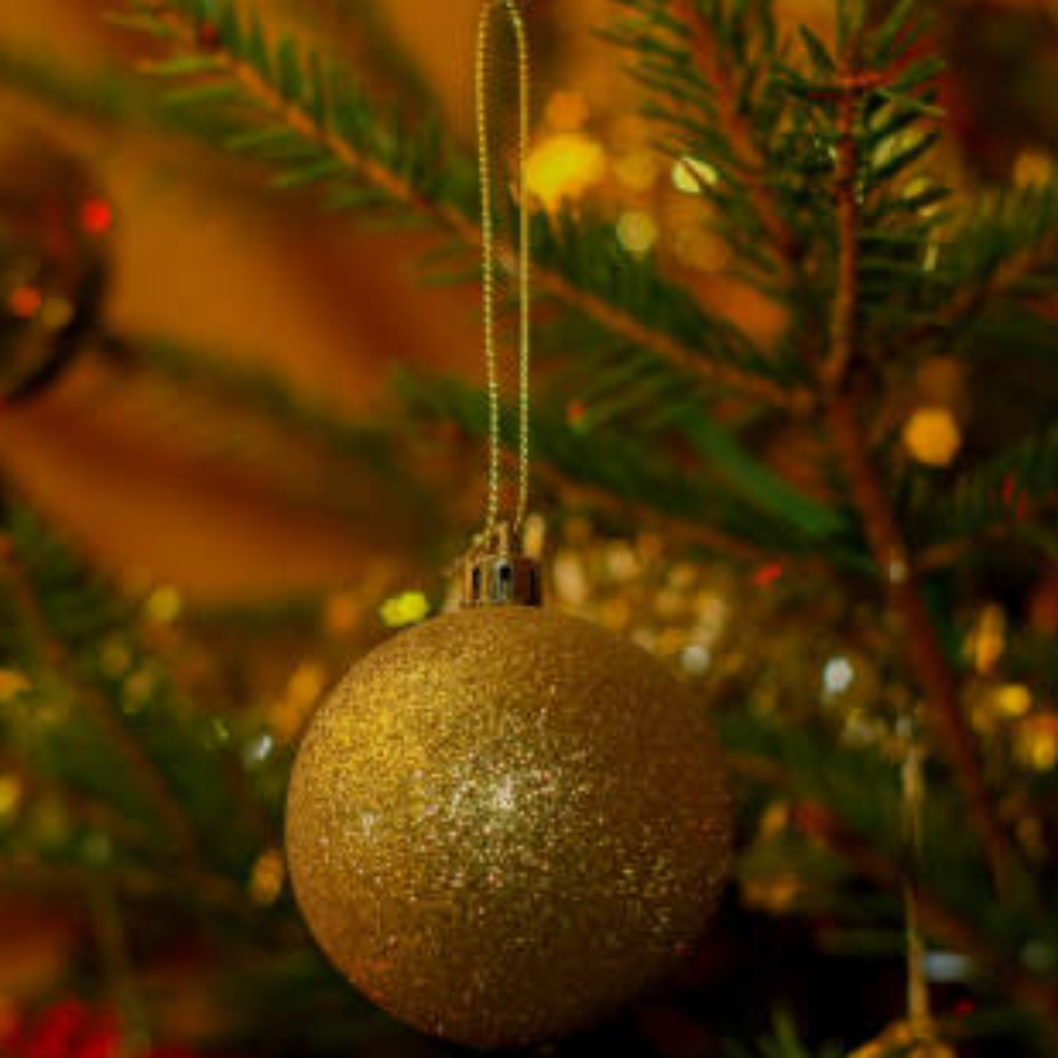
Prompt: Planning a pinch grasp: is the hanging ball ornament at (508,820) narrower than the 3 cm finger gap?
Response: No

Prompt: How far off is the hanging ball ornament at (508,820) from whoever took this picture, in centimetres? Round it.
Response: About 37 cm

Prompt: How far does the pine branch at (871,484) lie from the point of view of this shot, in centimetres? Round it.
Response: About 41 cm

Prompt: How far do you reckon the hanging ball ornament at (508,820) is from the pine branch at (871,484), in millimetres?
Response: About 84 mm

